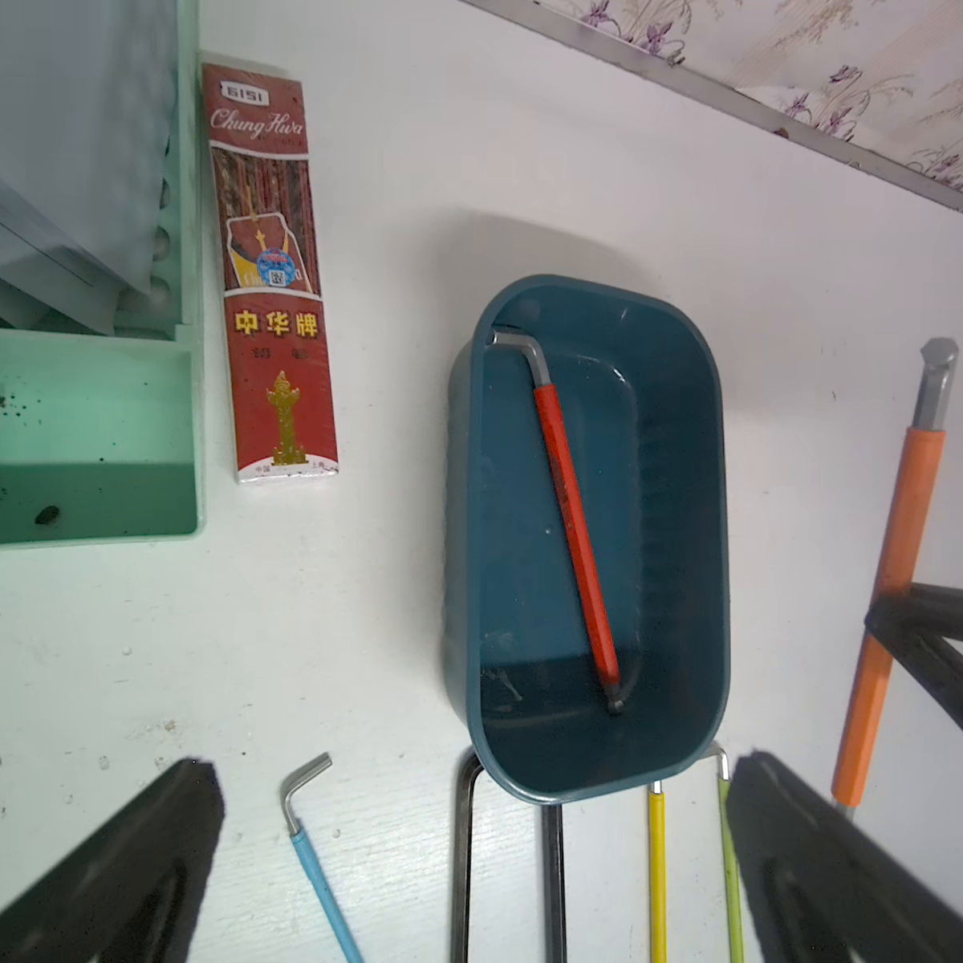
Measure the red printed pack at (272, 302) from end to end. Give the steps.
Actual size ≈ 19.1 cm
Edges: (252, 73), (288, 475)
Size in pixels = √((288 − 252)² + (475 − 73)²) = 404 px
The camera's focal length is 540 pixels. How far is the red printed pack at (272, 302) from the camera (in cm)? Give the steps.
Depth = focal length × actual size ÷ size in pixels = 540 × 19.1 ÷ 404 = 25.5 cm
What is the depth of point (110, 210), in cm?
22.4
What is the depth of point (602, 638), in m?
0.34
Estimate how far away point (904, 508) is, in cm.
20.8
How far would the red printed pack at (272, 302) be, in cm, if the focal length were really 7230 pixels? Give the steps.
Depth = focal length × actual size ÷ size in pixels = 7230 × 19.1 ÷ 404 = 341.8 cm
